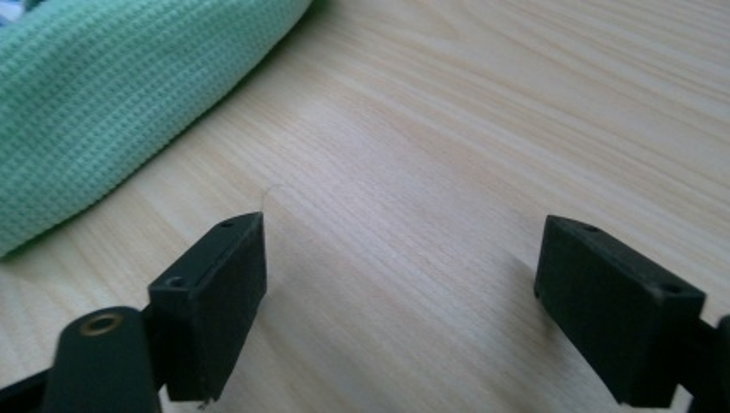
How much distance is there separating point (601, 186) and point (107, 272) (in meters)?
0.156

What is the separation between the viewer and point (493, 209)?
11.8 centimetres

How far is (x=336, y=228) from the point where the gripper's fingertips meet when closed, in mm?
18

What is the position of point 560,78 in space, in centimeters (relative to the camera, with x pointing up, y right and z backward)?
(5.0, 7.6, -14.4)

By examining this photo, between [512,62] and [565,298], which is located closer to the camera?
[565,298]

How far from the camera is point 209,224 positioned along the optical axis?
11.8cm

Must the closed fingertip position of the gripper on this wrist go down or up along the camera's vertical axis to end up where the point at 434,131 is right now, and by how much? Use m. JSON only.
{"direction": "up", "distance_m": 0.033}

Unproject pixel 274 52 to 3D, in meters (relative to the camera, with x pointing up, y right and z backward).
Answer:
(0.065, -0.038, -0.157)

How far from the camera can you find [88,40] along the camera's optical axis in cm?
10.6

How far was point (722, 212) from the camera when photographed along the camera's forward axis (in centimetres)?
11.4

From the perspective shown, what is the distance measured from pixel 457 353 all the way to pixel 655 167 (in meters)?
0.092

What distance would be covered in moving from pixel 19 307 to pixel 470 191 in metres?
0.138

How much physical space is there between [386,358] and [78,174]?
110 mm

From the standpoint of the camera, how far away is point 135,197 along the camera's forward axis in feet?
0.408

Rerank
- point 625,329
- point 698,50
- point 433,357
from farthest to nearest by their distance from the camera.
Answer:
point 698,50
point 433,357
point 625,329

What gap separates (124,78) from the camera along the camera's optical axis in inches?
4.55

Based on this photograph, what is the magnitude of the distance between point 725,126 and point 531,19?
0.269ft

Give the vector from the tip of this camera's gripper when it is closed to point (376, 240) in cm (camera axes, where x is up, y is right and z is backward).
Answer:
(-0.4, -0.5, -0.1)

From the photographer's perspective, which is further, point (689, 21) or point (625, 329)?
point (689, 21)

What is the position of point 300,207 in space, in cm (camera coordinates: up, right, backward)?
(0.0, -2.0, -12.0)

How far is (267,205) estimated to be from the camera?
0.121m

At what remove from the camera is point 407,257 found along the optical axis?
111mm

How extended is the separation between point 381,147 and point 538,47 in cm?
8.3

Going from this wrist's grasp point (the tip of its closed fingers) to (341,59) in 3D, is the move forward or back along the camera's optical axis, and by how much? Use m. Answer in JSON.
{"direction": "forward", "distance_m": 0.041}

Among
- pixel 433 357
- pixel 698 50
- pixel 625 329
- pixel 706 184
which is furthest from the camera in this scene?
pixel 698 50

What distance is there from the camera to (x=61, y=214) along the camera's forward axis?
118mm

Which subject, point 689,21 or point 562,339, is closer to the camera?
point 562,339
